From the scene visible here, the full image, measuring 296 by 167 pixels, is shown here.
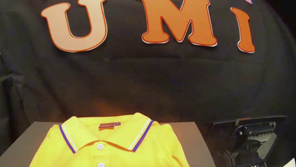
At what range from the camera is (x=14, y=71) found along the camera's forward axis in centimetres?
51.7

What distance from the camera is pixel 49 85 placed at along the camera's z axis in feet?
2.050

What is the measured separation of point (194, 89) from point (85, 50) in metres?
0.551

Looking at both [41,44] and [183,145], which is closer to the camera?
[183,145]

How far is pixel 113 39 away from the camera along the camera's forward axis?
1.977 feet

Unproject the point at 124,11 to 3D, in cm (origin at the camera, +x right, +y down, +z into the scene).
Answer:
(-6.7, -35.7, 56.9)

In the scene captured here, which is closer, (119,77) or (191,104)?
(119,77)

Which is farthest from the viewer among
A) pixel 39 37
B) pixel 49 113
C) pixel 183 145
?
pixel 49 113

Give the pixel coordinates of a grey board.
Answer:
(11, 163)

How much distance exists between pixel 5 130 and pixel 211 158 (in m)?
0.838

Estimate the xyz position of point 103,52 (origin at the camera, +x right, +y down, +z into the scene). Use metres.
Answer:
(-0.181, -0.158, 0.615)

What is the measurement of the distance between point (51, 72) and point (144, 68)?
443 millimetres

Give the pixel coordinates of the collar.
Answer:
(105, 134)

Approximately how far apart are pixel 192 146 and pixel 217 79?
573 mm

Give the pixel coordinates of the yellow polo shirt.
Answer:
[108,163]

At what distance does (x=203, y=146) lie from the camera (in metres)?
0.264

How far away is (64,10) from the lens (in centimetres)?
52.0

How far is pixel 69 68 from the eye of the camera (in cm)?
61.5

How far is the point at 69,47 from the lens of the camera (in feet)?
1.910

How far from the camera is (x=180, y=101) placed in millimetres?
741
